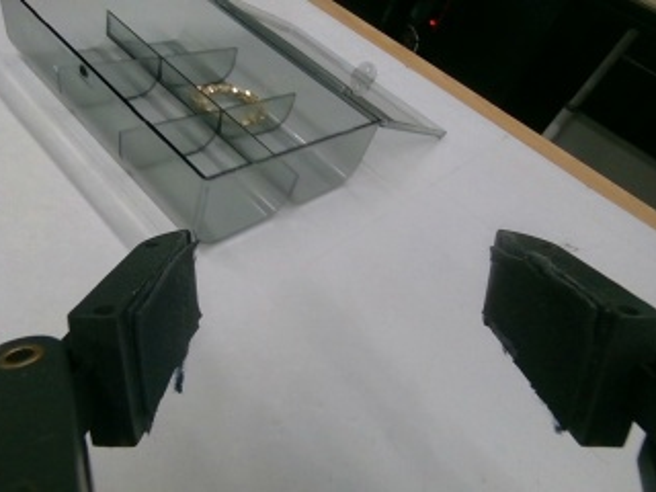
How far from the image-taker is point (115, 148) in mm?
215

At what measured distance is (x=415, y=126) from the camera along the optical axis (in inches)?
14.05

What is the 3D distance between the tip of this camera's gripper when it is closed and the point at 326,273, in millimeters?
107

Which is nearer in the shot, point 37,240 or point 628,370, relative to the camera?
point 628,370

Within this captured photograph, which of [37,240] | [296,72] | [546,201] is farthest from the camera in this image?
[546,201]

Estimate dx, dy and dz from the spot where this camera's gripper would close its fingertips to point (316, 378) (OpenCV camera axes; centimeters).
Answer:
(-0.8, 4.7, 6.6)

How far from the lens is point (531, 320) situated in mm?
83

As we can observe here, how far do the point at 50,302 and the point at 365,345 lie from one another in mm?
129

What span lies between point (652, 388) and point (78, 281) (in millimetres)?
180

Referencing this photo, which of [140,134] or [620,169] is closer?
[140,134]

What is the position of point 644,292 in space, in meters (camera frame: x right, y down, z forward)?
(0.210, 0.031, 0.304)

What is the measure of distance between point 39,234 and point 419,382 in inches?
6.81

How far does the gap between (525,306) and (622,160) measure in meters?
1.67

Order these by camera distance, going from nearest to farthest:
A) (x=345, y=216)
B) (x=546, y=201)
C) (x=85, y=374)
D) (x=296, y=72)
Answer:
(x=85, y=374), (x=345, y=216), (x=296, y=72), (x=546, y=201)

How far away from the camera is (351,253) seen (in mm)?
235

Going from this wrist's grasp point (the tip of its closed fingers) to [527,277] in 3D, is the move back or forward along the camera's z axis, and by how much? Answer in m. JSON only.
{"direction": "back", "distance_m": 0.029}

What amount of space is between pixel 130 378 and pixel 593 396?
70 mm

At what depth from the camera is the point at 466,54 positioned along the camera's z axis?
175.2 centimetres

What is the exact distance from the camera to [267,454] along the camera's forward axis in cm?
15.3

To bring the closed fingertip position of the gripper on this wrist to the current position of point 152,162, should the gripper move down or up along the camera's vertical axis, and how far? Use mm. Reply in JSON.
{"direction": "up", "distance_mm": 43}

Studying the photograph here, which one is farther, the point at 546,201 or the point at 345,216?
the point at 546,201

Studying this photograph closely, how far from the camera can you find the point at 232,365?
17.0cm

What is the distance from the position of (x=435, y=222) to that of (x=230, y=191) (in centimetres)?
14.3

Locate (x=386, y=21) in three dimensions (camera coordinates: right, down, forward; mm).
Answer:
(220, -850, 1691)

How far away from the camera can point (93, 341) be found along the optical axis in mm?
63

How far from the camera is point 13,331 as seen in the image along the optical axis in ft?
0.49

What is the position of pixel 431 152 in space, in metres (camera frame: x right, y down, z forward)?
(0.078, -0.070, 0.339)
